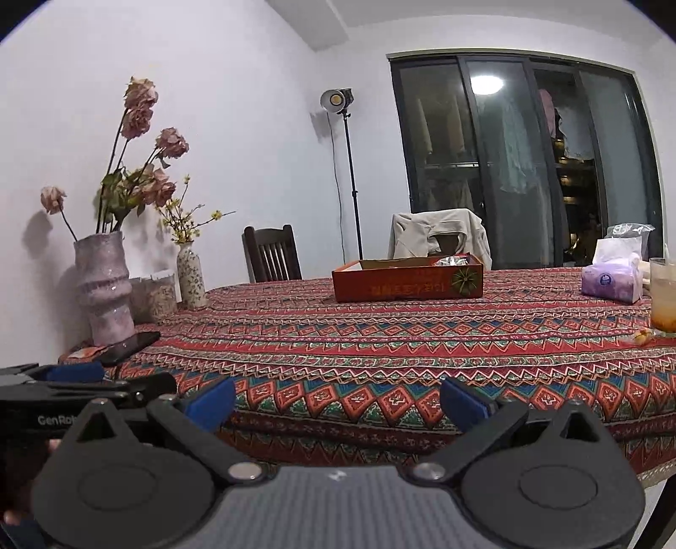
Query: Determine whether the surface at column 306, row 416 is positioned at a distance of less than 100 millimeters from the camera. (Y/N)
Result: N
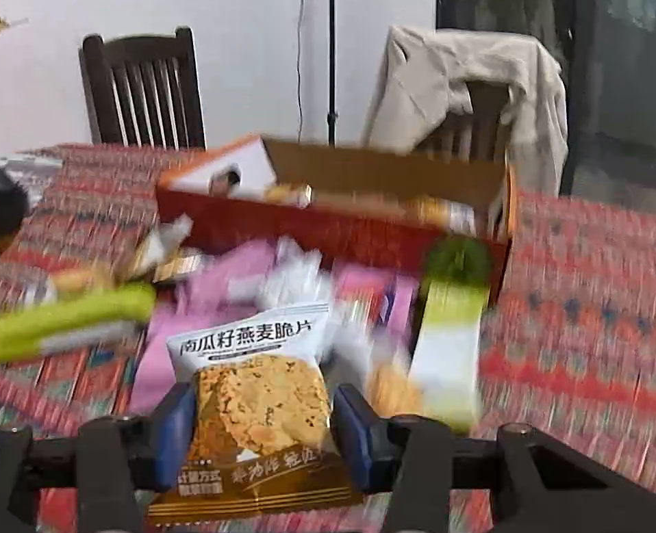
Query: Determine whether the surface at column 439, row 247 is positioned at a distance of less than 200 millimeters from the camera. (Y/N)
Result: N
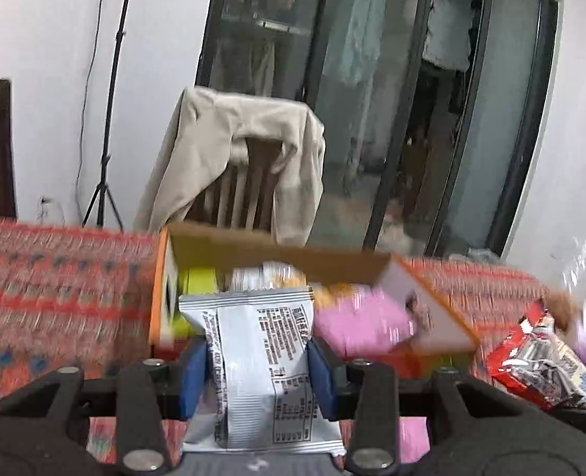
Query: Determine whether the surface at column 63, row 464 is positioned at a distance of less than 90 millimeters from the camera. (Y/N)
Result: Y
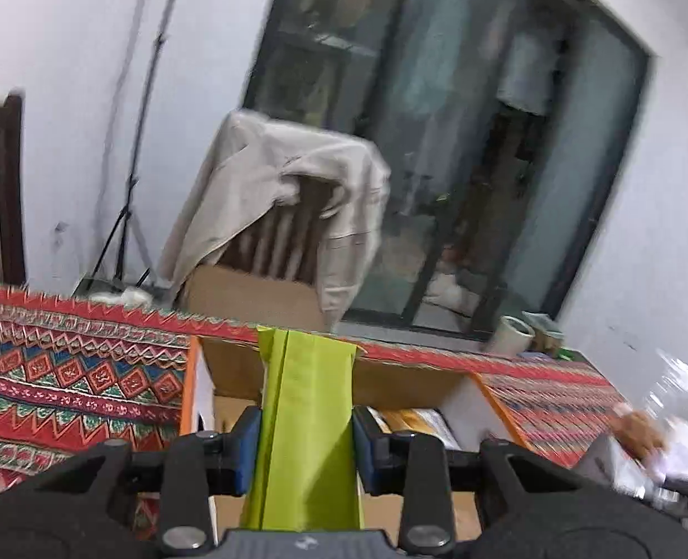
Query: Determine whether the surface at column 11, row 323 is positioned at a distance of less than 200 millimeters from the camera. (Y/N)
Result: N
